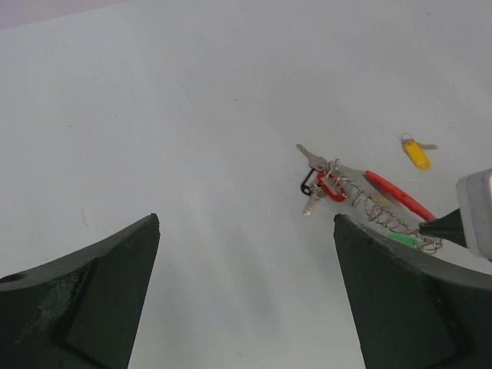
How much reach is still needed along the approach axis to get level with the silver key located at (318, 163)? 210 mm
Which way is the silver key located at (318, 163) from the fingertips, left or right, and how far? Right: 100 mm
